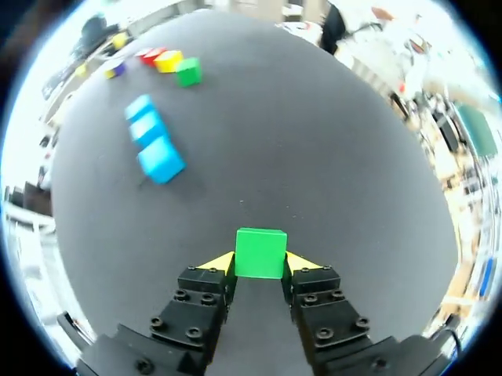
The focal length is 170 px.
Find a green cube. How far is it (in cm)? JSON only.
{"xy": [260, 252], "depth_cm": 9.9}
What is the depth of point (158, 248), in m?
0.14
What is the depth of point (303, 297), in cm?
6.2
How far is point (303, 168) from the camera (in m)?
0.16
